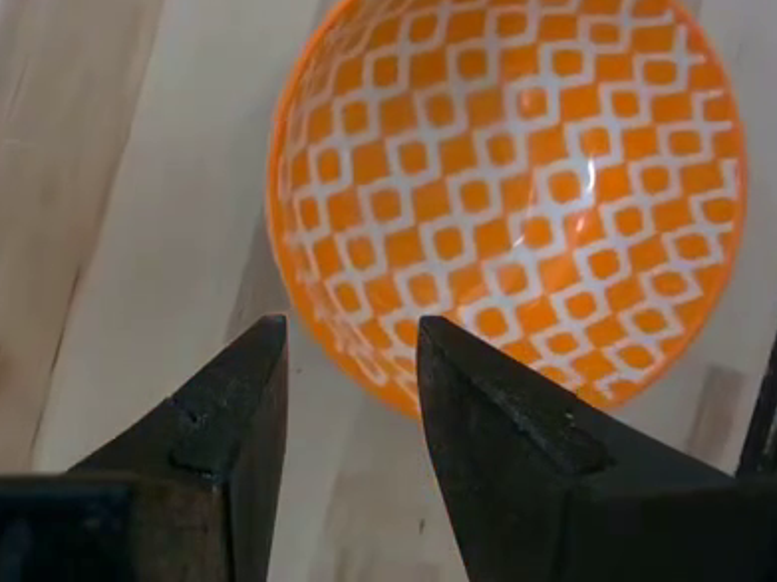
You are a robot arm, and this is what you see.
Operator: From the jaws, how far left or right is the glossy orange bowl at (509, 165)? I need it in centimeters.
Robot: right: 5.1
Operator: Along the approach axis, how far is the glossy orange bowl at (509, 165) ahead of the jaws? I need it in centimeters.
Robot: 8.3
